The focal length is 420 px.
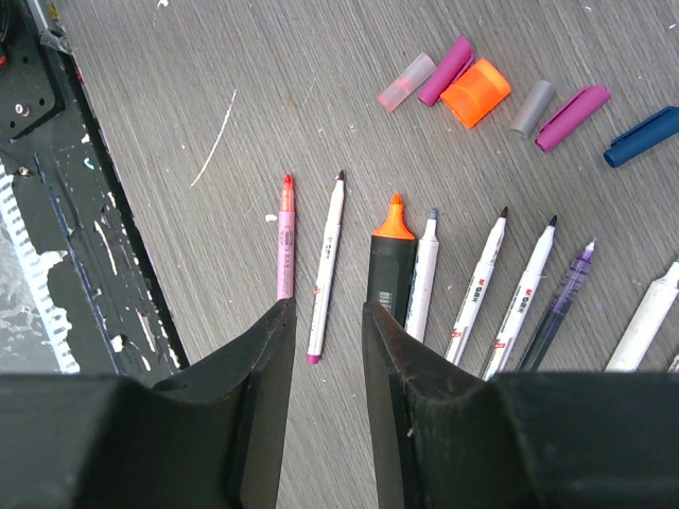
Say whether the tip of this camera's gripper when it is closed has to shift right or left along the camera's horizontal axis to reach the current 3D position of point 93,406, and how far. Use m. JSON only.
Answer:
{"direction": "left", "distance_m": 0.017}

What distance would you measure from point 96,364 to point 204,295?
0.132 metres

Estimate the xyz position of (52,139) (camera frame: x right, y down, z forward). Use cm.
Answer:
(-24.5, -10.4, 35.9)

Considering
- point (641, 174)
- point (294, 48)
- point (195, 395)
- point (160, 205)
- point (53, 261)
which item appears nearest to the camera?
point (195, 395)

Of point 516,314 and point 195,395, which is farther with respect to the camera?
point 516,314

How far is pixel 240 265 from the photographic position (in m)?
0.314

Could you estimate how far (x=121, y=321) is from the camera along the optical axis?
355mm

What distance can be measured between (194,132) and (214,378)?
0.279 metres

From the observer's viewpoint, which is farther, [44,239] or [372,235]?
[44,239]

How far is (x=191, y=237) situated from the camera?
326 millimetres

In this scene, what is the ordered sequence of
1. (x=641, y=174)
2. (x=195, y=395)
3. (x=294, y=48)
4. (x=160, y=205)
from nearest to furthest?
(x=195, y=395) < (x=641, y=174) < (x=294, y=48) < (x=160, y=205)

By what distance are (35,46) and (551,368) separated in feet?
1.530

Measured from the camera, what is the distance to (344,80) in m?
0.277

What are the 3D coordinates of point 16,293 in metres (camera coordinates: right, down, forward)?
(-0.299, 0.032, 0.389)

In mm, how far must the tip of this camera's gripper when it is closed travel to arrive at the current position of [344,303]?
142

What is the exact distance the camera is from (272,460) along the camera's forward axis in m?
0.093

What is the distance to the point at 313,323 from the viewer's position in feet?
0.962

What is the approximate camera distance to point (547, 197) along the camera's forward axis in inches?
9.63

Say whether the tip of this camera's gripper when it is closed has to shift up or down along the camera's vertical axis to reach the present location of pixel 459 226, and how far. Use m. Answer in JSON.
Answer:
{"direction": "up", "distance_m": 0.039}

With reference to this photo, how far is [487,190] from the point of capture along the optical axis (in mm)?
255

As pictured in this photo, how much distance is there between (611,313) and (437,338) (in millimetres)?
101

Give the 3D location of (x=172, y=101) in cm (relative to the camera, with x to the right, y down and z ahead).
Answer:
(-12.5, -12.2, 32.1)

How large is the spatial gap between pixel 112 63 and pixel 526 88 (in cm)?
31.3

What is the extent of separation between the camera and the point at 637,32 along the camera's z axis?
22.4 cm

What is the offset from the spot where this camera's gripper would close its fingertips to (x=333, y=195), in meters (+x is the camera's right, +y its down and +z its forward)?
(0.002, -0.061, 0.131)

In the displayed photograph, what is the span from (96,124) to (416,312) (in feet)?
1.026

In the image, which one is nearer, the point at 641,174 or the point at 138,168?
the point at 641,174
